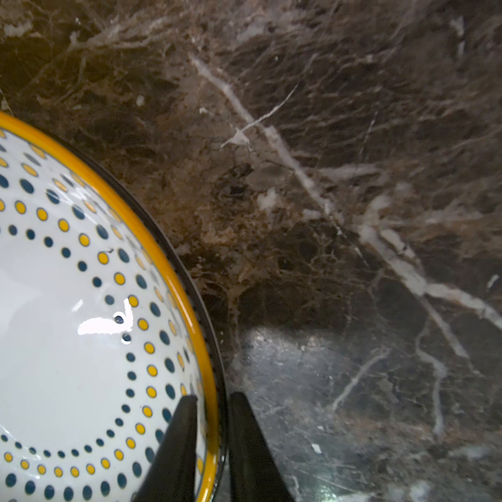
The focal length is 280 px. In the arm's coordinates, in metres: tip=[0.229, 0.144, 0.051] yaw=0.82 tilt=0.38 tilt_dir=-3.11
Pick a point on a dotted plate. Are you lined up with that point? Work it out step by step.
Dotted plate: at (8, 344)
Spot straight below the gripper: (210, 409)
Error right in the image ≈ -0.110 m
Error up in the image ≈ -0.004 m
Image right, in the arm's axes = (cos(yaw), sin(yaw)) = (cos(0.82), sin(0.82)) = (0.682, 0.731)
Image up, in the arm's axes = (-sin(yaw), cos(yaw)) = (-0.731, 0.682)
Move = error right * image right + error up * image up = -0.110 * (0.682, 0.731) + (-0.004) * (-0.731, 0.682) = (-0.072, -0.083) m
Target = tip + move = (0.229, 0.144) + (-0.072, -0.083) = (0.157, 0.061) m
Length of the move = sqrt((-0.072)^2 + (-0.083)^2) = 0.110 m
Lined up (within 0.02 m)? 0.110 >= 0.02, so no
